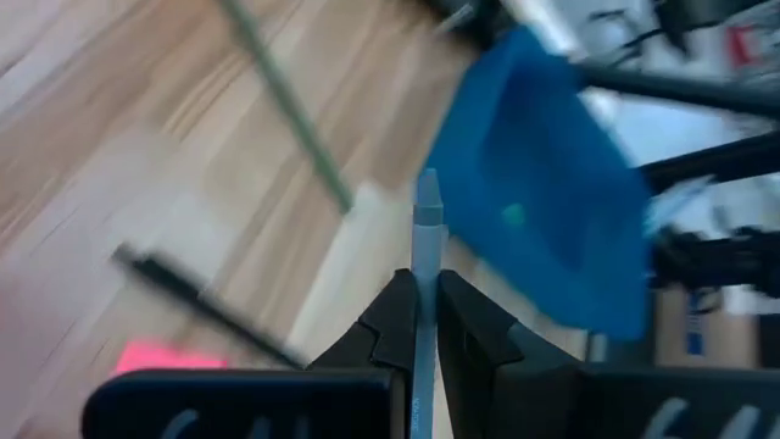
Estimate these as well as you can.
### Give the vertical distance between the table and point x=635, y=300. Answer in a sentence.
Its height is 2.6 inches.

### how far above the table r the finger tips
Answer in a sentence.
The tips are 5.8 inches up.

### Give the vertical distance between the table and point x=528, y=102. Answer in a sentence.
Its height is 1.0 inches.

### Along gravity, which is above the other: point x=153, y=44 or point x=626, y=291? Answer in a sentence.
Point x=626, y=291 is higher.

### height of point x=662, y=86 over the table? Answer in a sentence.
Its height is 4.7 inches.

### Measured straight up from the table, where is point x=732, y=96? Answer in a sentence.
It's 6.3 inches up.

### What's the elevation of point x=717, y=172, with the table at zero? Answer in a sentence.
It's 4.8 inches up.

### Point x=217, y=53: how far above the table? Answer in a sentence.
It's 0.0 inches up.

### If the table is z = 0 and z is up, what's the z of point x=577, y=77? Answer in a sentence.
Its height is 2.7 inches.

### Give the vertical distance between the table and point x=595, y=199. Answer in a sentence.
Its height is 0.8 inches.

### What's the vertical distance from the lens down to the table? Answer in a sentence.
It's 9.0 inches up.

